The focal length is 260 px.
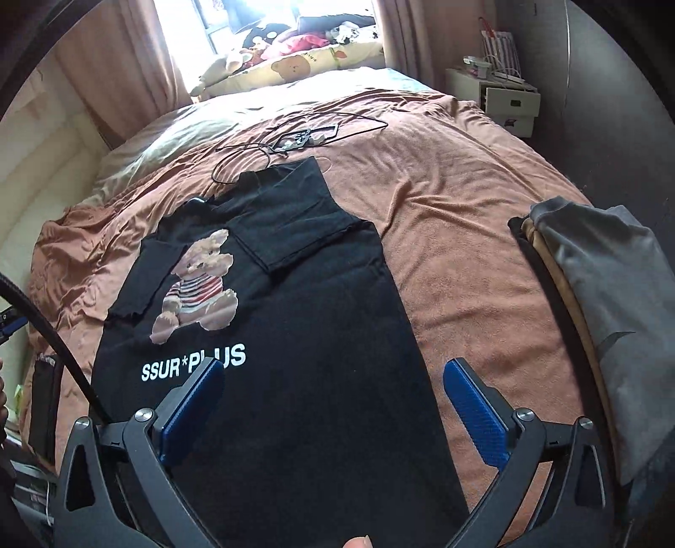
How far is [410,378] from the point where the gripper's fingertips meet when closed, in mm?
175

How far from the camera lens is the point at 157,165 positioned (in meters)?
0.840

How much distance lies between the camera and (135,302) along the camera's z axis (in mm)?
468

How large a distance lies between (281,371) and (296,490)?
14.8 cm

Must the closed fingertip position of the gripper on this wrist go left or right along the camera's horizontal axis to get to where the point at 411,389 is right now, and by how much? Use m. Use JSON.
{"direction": "right", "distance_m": 0.080}

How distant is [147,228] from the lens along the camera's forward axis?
65.3 cm

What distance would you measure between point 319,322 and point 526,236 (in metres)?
0.320

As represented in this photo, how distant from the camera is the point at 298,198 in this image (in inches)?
19.82

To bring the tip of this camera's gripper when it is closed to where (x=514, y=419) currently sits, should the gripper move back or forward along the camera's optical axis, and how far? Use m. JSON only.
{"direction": "back", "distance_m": 0.063}

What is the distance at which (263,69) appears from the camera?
110.3 centimetres

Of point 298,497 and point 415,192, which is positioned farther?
point 415,192

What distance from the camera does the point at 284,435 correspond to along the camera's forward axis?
0.267 metres

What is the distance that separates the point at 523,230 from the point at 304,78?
146.3 cm

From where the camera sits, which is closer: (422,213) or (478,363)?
(478,363)

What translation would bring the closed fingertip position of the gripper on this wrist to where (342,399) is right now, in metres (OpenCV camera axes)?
(0.007, 0.088, 0.150)

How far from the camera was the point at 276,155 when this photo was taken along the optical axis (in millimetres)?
641

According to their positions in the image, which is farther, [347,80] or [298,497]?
[347,80]

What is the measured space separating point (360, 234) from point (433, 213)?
0.125 meters

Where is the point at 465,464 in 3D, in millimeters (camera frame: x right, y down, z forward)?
(135, 184, 207)

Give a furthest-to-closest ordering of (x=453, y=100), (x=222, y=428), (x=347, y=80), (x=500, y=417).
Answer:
(x=347, y=80), (x=453, y=100), (x=222, y=428), (x=500, y=417)

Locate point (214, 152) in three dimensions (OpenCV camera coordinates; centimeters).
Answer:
(-43.1, -48.2, 80.3)

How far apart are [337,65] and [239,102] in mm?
595

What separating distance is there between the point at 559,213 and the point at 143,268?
0.828 meters

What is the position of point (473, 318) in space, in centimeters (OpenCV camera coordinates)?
(17.0, 3.8, 29.6)

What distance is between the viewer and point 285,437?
0.869 ft

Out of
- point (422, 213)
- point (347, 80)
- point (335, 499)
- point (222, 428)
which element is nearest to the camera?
point (335, 499)

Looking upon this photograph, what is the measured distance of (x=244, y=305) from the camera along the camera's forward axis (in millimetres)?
384
